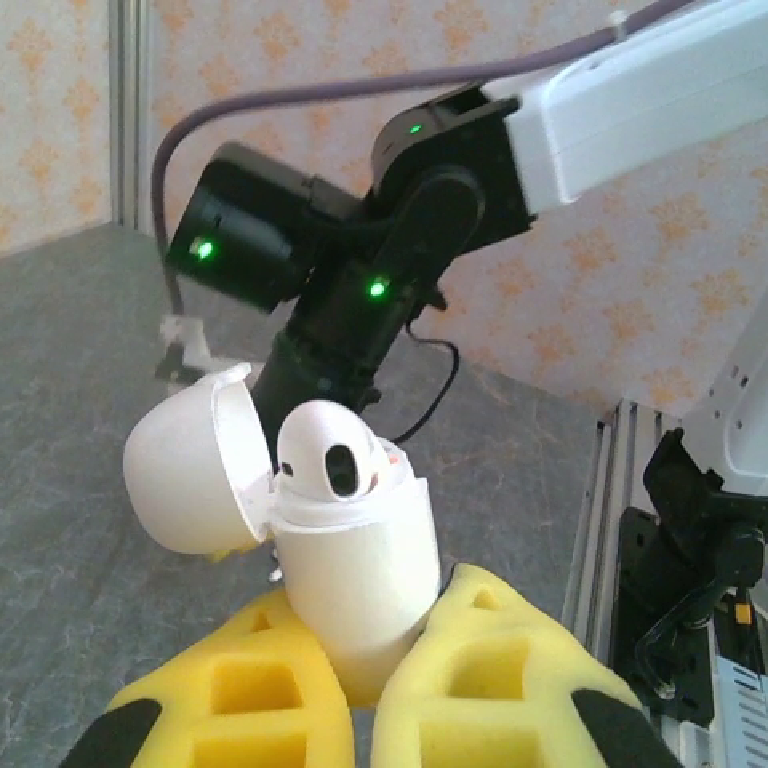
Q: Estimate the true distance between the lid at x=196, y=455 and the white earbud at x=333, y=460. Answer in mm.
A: roughly 16 mm
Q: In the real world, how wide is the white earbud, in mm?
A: roughly 13 mm
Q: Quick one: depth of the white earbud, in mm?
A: roughly 73 mm
